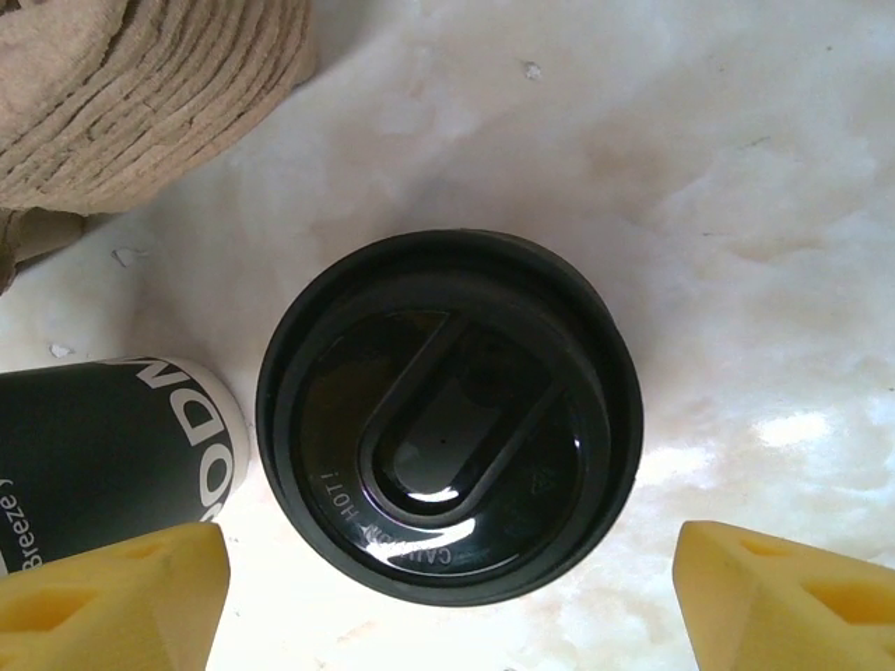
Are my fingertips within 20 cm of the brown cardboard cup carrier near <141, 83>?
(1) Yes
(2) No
1
